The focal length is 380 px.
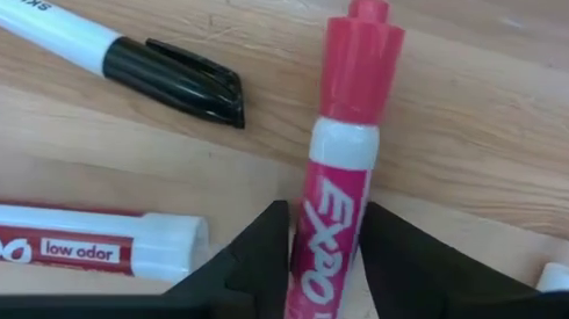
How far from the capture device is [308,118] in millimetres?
103

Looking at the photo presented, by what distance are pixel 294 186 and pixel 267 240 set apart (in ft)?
0.10

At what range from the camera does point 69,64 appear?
0.345 ft

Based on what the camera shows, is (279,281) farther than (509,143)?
No

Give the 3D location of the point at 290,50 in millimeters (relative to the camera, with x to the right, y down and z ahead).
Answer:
(2, -29, 99)

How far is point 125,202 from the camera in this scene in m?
0.11

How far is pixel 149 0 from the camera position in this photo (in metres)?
0.10

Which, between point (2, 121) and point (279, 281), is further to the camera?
point (2, 121)

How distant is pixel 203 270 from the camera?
6.7 cm

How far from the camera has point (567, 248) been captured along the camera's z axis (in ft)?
0.35

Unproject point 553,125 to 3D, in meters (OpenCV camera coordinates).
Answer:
(0.072, -0.009, 0.099)

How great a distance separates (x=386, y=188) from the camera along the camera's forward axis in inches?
4.18

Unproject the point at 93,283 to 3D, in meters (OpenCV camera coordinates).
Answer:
(-0.061, 0.040, 0.122)

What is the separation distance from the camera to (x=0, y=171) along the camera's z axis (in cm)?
11.5

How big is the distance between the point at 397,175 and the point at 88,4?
9.7cm

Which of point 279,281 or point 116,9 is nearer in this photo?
point 279,281

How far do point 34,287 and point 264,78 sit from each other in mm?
102

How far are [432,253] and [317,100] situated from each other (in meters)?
0.05

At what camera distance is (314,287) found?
0.10m

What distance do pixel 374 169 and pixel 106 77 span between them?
7.6 centimetres
